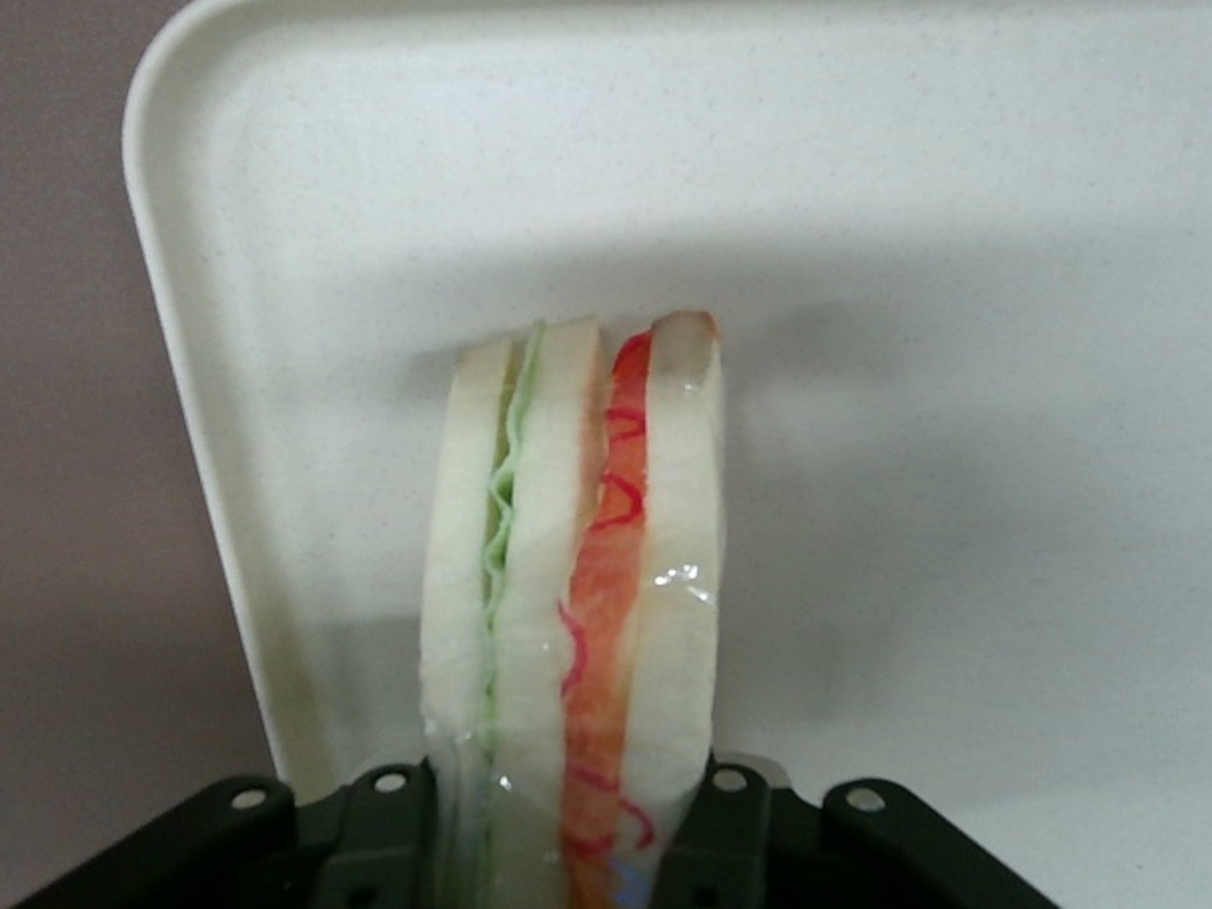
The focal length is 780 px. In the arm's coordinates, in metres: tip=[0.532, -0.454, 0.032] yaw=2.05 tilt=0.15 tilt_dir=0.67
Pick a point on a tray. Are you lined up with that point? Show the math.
Tray: pixel (964, 237)
Spot straight below the gripper: (593, 640)
Gap right in the image ≈ 0.082 m
Gap up in the image ≈ 0.095 m
Image right, in the arm's axes = (cos(yaw), sin(yaw)) = (cos(2.05), sin(2.05)) = (-0.461, 0.887)
Image up, in the arm's axes = (-sin(yaw), cos(yaw)) = (-0.887, -0.461)
Move = gap right * image right + gap up * image up = 0.082 * (-0.461, 0.887) + 0.095 * (-0.887, -0.461) = (-0.122, 0.029) m
New position = tip + move = (0.532, -0.454) + (-0.122, 0.029) = (0.410, -0.425) m
Length of the move = sqrt((-0.122)^2 + 0.029^2) = 0.125 m
Lined up (within 0.02 m)? 0.125 >= 0.02, so no
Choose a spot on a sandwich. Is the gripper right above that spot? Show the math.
Sandwich: pixel (573, 619)
Spot straight below the gripper: (593, 640)
Gap right in the image ≈ 0.001 m
Gap up in the image ≈ 0.045 m
Image right, in the arm's axes = (cos(yaw), sin(yaw)) = (cos(2.05), sin(2.05)) = (-0.461, 0.887)
Image up, in the arm's axes = (-sin(yaw), cos(yaw)) = (-0.887, -0.461)
Move = gap right * image right + gap up * image up = 0.001 * (-0.461, 0.887) + 0.045 * (-0.887, -0.461) = (-0.040, -0.020) m
New position = tip + move = (0.532, -0.454) + (-0.040, -0.020) = (0.492, -0.474) m
Length of the move = sqrt((-0.040)^2 + (-0.020)^2) = 0.045 m
Lined up (within 0.02 m)? 0.045 >= 0.02, so no
